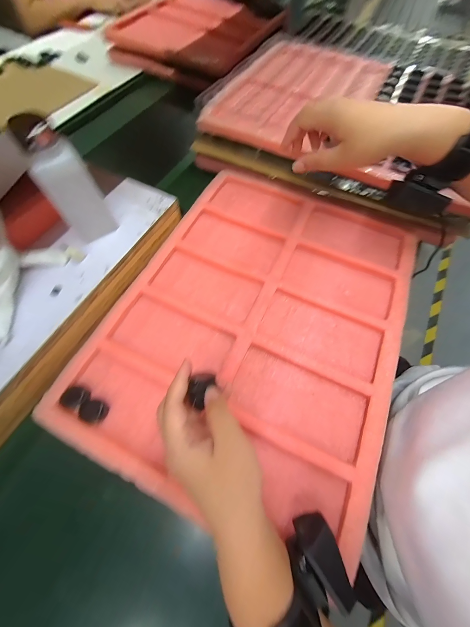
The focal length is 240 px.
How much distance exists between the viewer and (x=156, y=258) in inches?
15.17

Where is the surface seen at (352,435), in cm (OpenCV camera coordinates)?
(13.6, 14.2, 28.1)

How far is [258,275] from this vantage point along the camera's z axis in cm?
37.2

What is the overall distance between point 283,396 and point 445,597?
0.610 feet

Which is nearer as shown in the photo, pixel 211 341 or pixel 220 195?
pixel 211 341

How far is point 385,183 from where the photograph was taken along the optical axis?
1.218 ft

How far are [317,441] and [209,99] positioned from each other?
592 mm

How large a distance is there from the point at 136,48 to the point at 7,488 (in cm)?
110.4

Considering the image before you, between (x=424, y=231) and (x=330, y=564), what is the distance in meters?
0.462

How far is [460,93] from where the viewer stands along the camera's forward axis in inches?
17.41

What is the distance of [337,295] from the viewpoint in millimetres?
360

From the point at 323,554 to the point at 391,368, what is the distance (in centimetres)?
21.0

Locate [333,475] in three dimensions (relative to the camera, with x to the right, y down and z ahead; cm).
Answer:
(10.7, 17.5, 26.1)

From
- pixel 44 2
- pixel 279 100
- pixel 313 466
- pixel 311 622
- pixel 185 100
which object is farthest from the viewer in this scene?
pixel 44 2

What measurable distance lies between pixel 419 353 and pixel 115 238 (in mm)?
1312

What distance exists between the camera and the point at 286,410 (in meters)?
0.293

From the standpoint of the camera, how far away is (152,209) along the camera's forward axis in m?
0.374

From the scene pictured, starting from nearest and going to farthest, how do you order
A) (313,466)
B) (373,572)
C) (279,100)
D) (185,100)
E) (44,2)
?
(313,466)
(373,572)
(279,100)
(185,100)
(44,2)

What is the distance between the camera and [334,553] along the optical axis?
0.661 feet

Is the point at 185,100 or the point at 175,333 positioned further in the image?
the point at 185,100

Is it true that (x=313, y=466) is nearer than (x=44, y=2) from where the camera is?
Yes

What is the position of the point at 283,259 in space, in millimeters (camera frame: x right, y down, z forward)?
(78, -87, 391)

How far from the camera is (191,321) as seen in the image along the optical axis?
0.340 m
